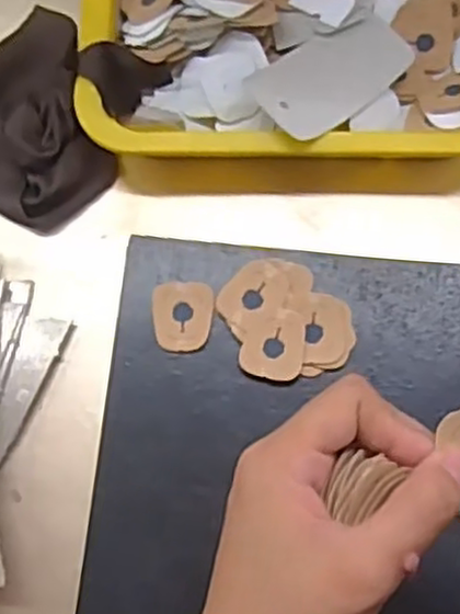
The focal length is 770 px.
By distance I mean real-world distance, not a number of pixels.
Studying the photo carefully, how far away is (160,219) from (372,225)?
0.414 ft

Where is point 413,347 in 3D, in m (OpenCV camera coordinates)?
(0.102, 0.022, 0.423)

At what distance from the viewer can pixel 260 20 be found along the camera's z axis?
0.464m

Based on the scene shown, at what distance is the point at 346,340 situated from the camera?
0.421 m

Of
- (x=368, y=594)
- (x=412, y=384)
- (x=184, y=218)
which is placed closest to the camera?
(x=368, y=594)

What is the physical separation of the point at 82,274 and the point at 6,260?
0.155 feet

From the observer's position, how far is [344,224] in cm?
44.8

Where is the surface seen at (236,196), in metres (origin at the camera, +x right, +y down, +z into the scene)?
(0.004, -0.066, 0.473)

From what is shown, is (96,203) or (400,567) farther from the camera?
(96,203)

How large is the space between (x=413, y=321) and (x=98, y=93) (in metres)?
0.221

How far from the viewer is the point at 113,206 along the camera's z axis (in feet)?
1.565

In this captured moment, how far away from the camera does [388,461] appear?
0.830 ft

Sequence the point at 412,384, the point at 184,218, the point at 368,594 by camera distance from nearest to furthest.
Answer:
the point at 368,594 → the point at 412,384 → the point at 184,218

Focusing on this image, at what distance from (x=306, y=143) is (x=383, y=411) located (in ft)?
0.744

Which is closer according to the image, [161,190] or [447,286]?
[447,286]

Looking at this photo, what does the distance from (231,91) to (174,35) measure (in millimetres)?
47

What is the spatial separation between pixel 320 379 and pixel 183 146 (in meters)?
0.157

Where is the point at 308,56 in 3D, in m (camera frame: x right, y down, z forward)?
(0.046, -0.146, 0.457)

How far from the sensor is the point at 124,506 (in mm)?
415

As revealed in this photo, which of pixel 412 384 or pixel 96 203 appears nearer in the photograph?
pixel 412 384

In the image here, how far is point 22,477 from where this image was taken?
0.439 meters

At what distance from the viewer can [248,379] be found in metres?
0.422

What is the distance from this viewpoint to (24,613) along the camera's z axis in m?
0.412
